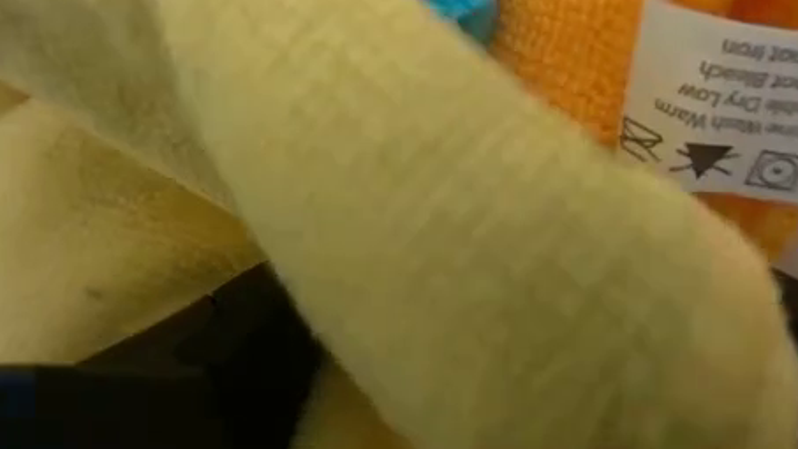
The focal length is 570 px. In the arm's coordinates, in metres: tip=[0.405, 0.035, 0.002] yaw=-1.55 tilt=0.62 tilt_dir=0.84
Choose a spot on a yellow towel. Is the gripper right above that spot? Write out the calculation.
Yellow towel: pixel (335, 178)
Where the gripper would land: (515, 242)
Gap right in the picture ~ 0.000 m
Gap up in the picture ~ 0.013 m
Picture right, in the arm's axes = (cos(yaw), sin(yaw)) = (cos(-1.55), sin(-1.55)) = (0.021, -1.000)
Picture up, in the arm's axes = (-sin(yaw), cos(yaw)) = (1.000, 0.021)
Move = gap right * picture right + gap up * picture up = 0.000 * (0.021, -1.000) + 0.013 * (1.000, 0.021) = (0.013, 0.000) m
Target = tip + move = (0.405, 0.035) + (0.013, 0.000) = (0.418, 0.035) m
Length of the move = sqrt(0.013**2 + 0.000**2) = 0.013 m
Lined up (within 0.02 m)? 0.013 < 0.02, so yes
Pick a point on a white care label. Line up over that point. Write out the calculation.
White care label: pixel (775, 115)
Where the gripper would land: (515, 242)
Gap right in the picture ~ 0.043 m
Gap up in the picture ~ 0.022 m
Picture right, in the arm's axes = (cos(yaw), sin(yaw)) = (cos(-1.55), sin(-1.55)) = (0.021, -1.000)
Picture up, in the arm's axes = (-sin(yaw), cos(yaw)) = (1.000, 0.021)
Move = gap right * picture right + gap up * picture up = 0.043 * (0.021, -1.000) + 0.022 * (1.000, 0.021) = (0.023, -0.043) m
Target = tip + move = (0.405, 0.035) + (0.023, -0.043) = (0.428, -0.008) m
Length of the move = sqrt(0.023**2 + (-0.043)**2) = 0.049 m
Already lined up (within 0.02 m)? 0.049 >= 0.02, so no
